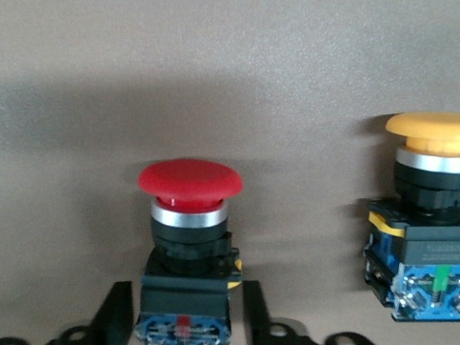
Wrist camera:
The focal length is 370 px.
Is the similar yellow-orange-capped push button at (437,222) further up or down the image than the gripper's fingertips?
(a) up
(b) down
a

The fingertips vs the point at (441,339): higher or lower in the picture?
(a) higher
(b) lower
a

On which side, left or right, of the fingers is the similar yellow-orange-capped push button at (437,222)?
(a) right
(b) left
a

